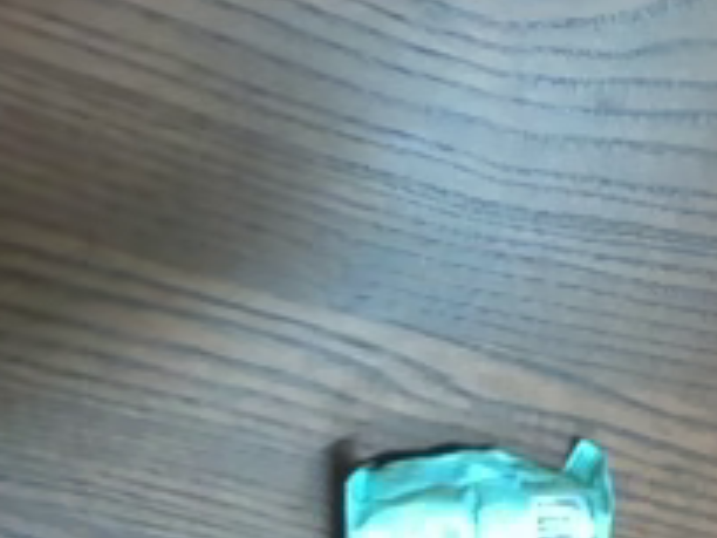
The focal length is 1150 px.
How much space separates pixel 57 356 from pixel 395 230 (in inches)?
3.62

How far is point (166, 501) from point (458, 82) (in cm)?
13.6

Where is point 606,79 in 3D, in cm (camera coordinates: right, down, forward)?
(7.0, -5.3, 31.3)

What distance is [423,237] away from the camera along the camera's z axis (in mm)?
315

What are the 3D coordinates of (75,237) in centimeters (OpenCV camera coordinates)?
(-7.0, -0.9, 30.4)

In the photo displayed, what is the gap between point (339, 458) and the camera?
0.323 metres

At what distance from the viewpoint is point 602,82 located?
0.313 m

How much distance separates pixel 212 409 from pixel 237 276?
0.037 m

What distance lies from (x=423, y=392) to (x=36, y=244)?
0.108 meters

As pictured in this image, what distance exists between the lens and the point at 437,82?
30.8cm

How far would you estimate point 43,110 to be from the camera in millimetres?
298

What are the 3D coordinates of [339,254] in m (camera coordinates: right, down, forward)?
(-0.004, -0.004, 0.313)

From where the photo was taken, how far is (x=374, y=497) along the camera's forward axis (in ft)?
1.002

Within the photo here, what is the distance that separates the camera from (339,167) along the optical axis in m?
0.309

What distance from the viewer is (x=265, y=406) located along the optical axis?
1.044ft

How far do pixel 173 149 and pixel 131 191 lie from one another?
0.015 meters

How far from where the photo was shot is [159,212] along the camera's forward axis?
30.6cm

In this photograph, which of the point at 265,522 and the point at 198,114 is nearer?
the point at 198,114

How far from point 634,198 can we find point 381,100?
78mm
